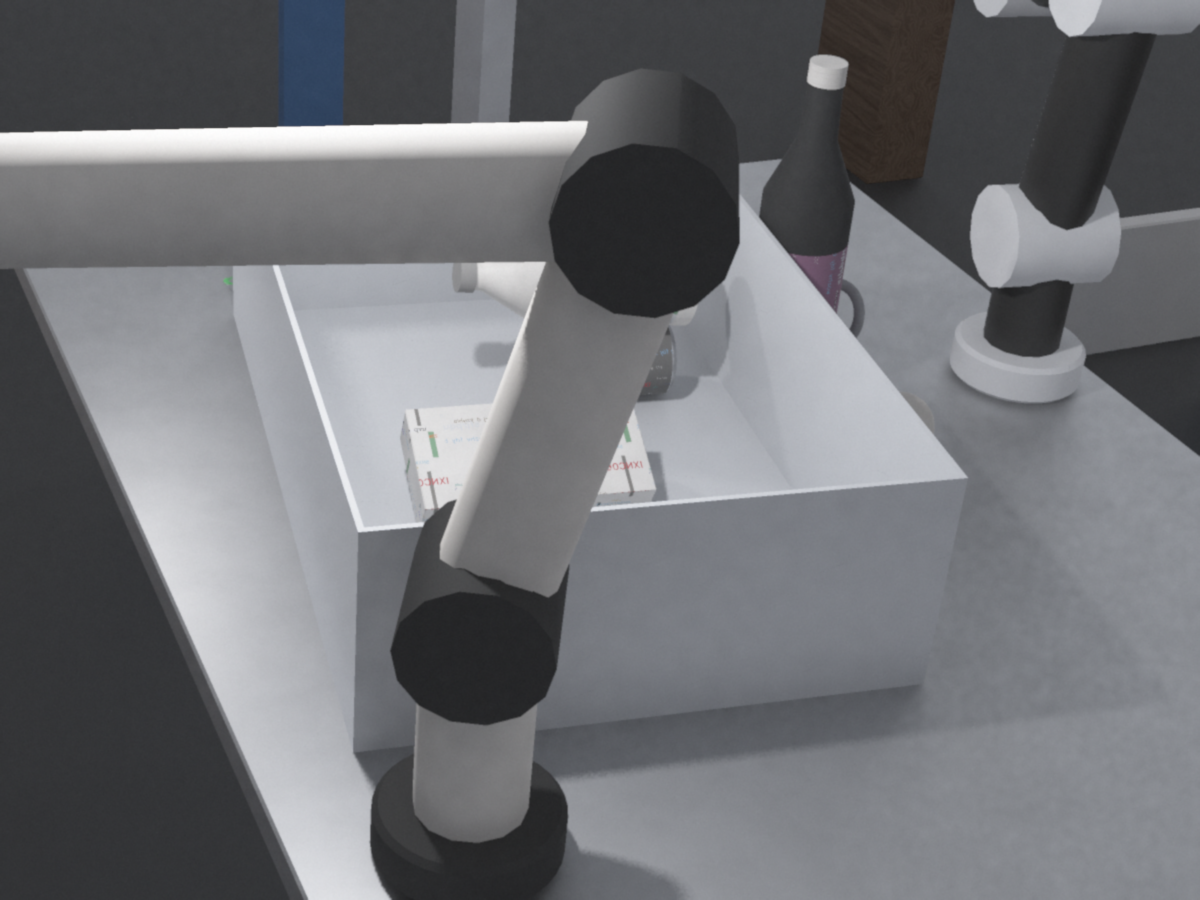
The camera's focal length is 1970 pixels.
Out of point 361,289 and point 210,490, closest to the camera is point 210,490.
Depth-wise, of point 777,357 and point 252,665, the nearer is point 252,665.
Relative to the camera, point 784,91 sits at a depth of 16.1 ft.
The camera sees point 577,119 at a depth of 3.2 ft.
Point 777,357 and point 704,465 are 0.3 ft apart.
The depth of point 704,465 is 5.2 ft.
